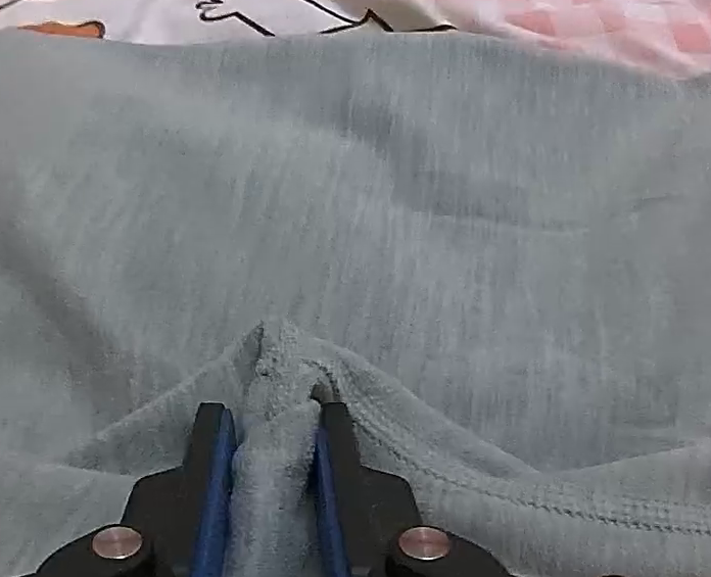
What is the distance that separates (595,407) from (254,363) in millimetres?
78

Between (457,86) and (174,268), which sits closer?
(174,268)

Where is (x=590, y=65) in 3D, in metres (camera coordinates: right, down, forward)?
(0.084, -0.076, 0.200)

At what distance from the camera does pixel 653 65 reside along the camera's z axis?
0.692 ft

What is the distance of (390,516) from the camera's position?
89 mm

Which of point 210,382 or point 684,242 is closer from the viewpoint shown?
point 210,382

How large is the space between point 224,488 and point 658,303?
0.118 metres

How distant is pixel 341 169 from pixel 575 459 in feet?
0.323

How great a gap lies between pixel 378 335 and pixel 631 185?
0.094 meters

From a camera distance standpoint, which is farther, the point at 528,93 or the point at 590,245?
the point at 528,93

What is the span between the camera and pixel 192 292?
5.52 inches

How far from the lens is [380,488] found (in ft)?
0.314

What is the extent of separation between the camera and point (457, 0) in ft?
0.741

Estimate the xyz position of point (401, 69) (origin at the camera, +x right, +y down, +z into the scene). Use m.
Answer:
(0.016, -0.069, 0.192)

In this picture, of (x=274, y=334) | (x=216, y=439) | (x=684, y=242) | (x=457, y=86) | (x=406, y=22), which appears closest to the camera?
(x=216, y=439)

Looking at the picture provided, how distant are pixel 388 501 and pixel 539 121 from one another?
0.465 feet

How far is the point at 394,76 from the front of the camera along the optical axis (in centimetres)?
19.1

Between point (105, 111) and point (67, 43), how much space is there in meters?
0.060

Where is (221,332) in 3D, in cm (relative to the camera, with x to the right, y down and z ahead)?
(-2.9, 1.0, 13.5)

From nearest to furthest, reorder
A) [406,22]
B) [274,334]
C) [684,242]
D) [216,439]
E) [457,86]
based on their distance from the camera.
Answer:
[216,439]
[274,334]
[684,242]
[457,86]
[406,22]

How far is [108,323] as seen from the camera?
131 mm

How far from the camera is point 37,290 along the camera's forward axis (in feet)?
0.442

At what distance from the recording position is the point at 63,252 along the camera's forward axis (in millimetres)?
138
